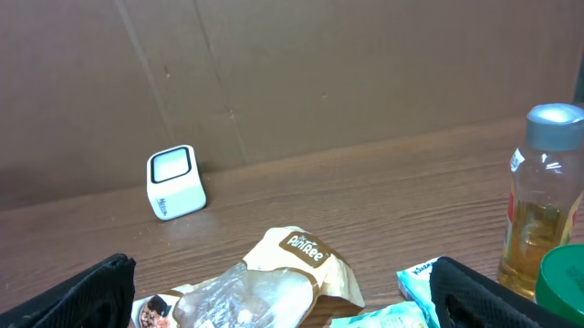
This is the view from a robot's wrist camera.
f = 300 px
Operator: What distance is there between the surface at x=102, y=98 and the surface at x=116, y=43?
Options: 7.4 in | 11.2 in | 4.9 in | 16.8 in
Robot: 4.9 in
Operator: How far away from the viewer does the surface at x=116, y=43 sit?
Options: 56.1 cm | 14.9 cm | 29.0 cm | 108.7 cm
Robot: 56.1 cm
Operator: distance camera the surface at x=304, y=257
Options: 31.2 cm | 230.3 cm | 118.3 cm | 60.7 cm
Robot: 31.2 cm
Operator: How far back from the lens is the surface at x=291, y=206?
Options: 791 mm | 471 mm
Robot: 471 mm
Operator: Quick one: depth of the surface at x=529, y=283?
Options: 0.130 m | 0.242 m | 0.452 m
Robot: 0.242 m
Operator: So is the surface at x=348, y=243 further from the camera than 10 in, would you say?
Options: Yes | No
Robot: Yes
